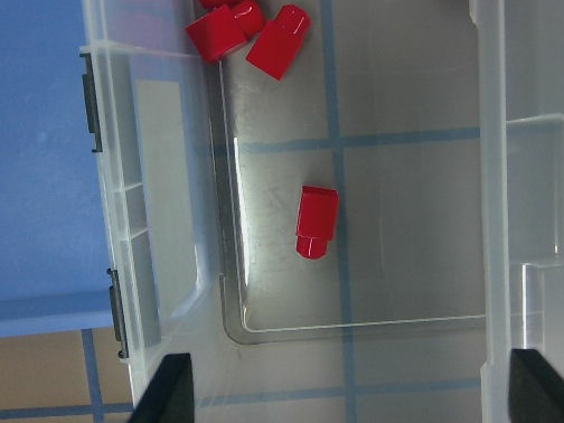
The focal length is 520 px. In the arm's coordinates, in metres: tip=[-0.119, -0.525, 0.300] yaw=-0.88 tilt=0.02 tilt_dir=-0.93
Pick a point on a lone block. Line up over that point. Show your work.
Lone block: at (316, 223)
Where the gripper would land: (317, 210)
Gap right in the picture ≈ -0.001 m
Gap up in the picture ≈ -0.009 m
Picture right, in the arm's axes = (cos(yaw), sin(yaw)) = (cos(-0.88), sin(-0.88)) = (0.637, -0.771)
Picture up, in the arm's axes = (-sin(yaw), cos(yaw)) = (0.771, 0.637)
Move = gap right · picture right + gap up · picture up = -0.001 · (0.637, -0.771) + (-0.009) · (0.771, 0.637) = (-0.008, -0.005) m
Goal = tip + move = (-0.119, -0.525) + (-0.008, -0.005) = (-0.127, -0.530) m
Length of the move = √((-0.008)² + (-0.005)²) = 0.009 m
Lined up before the move (within 0.02 m)? 0.009 < 0.02, so yes
